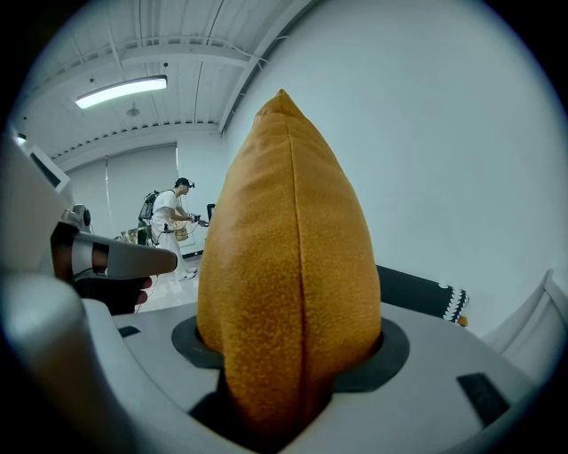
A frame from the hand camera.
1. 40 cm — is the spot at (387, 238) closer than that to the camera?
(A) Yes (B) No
(B)
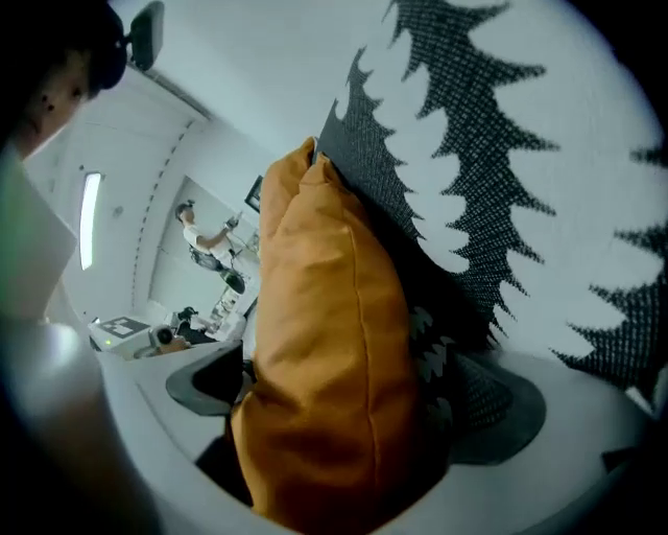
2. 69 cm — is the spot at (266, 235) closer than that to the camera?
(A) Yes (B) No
(A)
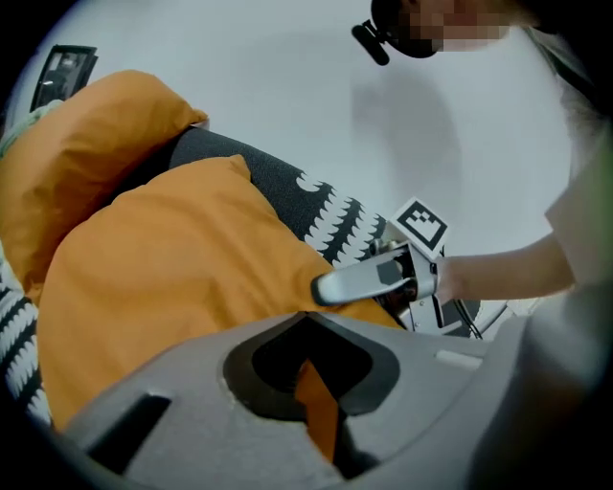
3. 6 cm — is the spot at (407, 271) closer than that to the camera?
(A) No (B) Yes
(A)
